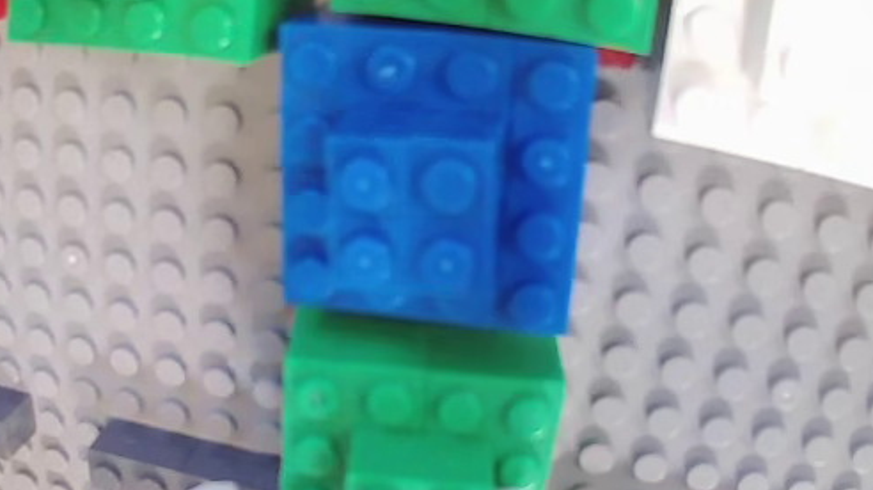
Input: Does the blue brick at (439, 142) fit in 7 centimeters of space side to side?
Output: yes
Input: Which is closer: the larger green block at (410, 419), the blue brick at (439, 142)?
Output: the blue brick
